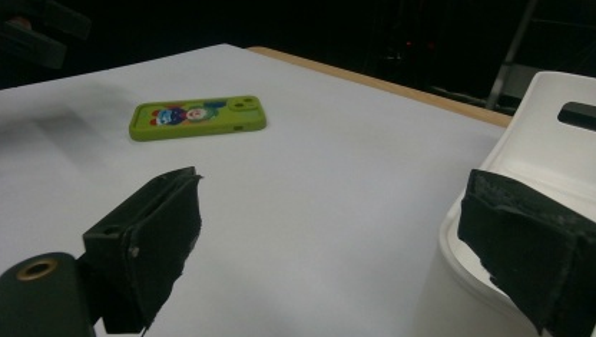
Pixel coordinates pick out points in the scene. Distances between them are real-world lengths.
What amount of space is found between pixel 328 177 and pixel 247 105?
159 mm

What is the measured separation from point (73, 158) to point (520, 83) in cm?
177.3

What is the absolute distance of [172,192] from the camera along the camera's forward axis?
0.253 feet

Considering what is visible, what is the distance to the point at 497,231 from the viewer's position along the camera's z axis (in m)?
0.08

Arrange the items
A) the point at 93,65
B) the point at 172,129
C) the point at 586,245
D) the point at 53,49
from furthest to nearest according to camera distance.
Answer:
the point at 93,65, the point at 172,129, the point at 53,49, the point at 586,245

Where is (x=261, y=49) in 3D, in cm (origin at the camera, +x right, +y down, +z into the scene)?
(-8.3, -27.0, 70.5)

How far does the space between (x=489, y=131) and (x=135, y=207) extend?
0.42m

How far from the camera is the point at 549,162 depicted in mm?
297

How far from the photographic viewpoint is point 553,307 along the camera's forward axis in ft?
0.21

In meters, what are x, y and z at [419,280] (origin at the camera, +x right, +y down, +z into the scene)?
(0.080, 0.074, 0.206)

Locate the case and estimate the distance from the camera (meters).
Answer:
(198, 118), 0.361 meters

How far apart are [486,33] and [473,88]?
322 millimetres

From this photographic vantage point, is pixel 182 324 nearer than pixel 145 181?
Yes

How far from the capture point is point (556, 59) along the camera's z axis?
1399 mm

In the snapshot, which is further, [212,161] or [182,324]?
[212,161]

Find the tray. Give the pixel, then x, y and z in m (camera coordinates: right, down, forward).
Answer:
(539, 139), at (0.230, -0.027, 0.295)

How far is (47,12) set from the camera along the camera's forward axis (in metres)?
0.32

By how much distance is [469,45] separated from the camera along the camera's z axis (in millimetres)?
1581

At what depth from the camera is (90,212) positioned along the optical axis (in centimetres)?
24.7
